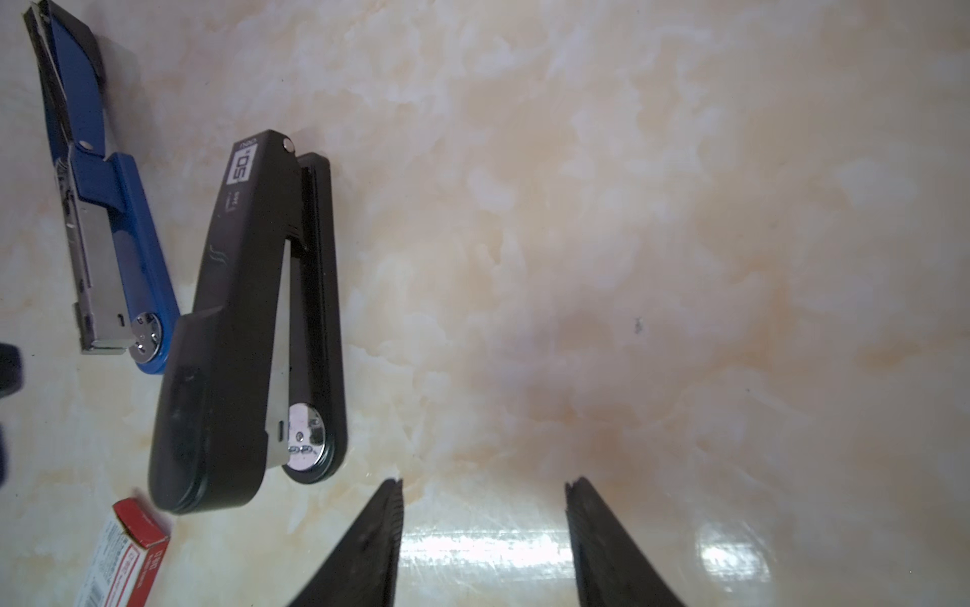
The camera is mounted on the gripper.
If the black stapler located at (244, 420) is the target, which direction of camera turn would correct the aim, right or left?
left
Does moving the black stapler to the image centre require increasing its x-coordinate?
yes
